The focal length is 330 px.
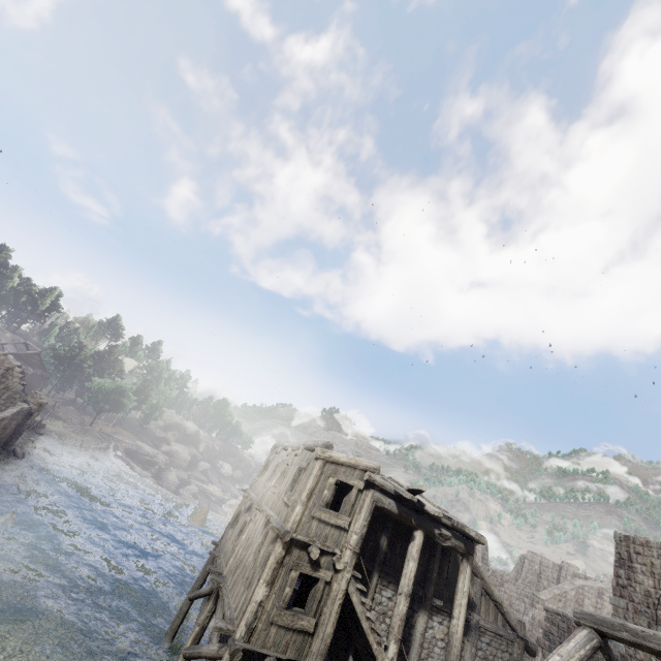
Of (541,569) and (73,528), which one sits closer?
(73,528)

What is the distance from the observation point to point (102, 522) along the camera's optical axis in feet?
91.4

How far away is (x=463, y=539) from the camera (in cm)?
1210

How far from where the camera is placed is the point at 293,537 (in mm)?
10148

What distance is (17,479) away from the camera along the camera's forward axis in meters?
26.0

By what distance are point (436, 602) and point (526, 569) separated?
40995mm

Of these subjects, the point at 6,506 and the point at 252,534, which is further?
the point at 6,506

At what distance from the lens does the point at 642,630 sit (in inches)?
295

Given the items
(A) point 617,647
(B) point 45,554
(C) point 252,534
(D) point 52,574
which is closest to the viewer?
(C) point 252,534

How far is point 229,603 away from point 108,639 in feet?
29.4

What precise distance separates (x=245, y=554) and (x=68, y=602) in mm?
11146

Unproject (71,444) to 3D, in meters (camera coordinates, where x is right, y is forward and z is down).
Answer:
(-35.89, 45.84, 15.83)

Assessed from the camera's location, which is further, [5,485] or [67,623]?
[5,485]

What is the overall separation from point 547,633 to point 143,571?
25.7m

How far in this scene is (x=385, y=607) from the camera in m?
12.5

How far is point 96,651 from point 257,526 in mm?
8902

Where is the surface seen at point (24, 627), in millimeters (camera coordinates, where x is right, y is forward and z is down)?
(-12226, 13195, 11855)

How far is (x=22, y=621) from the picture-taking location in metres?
13.5

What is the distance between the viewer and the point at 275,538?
10.6m

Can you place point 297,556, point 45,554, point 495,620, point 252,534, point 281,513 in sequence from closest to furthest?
point 297,556 → point 281,513 → point 252,534 → point 495,620 → point 45,554

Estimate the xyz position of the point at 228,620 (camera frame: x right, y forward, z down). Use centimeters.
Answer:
(-309, 1005, 881)

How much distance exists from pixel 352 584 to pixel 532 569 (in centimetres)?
4612

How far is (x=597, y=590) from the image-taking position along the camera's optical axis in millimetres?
33594
